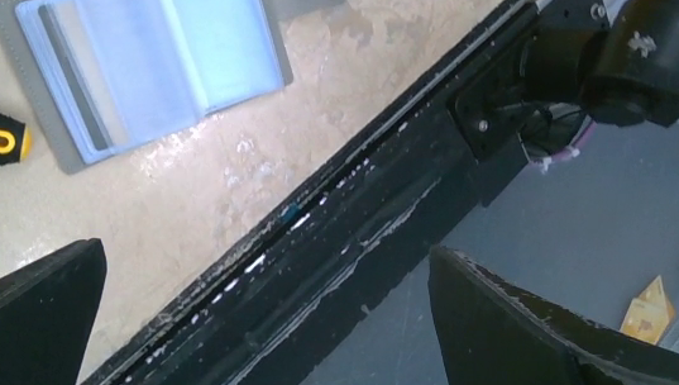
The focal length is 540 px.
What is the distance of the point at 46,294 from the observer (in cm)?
10.7

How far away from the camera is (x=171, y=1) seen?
0.972 ft

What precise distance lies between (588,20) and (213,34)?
378mm

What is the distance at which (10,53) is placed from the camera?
277 millimetres

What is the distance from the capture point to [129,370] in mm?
365

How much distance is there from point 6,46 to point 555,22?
0.440m

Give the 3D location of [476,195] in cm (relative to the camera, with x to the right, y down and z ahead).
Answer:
(12.1, 0.2, 50.0)

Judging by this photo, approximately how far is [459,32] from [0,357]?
1.405 ft

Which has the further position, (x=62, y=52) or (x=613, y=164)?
(x=613, y=164)

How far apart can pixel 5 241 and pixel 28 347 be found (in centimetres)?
24.3

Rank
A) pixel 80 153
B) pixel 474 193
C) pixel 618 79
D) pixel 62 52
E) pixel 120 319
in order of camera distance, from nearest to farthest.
pixel 62 52
pixel 80 153
pixel 120 319
pixel 618 79
pixel 474 193

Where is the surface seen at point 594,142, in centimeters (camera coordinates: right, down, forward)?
(26.1, -5.2, 57.8)

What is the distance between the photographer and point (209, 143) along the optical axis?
0.358m

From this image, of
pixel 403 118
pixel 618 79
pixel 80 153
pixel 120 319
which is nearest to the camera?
pixel 80 153

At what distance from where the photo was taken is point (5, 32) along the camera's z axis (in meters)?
0.272

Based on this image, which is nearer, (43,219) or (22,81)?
(22,81)

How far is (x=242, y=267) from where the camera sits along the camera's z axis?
1.293ft

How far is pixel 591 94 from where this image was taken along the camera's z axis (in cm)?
41.3

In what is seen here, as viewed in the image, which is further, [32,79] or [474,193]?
[474,193]

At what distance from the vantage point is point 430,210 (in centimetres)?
47.3

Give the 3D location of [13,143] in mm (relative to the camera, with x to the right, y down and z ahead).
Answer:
(-170, -25, 267)

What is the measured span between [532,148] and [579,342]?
468mm

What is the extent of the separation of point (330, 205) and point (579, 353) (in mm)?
344
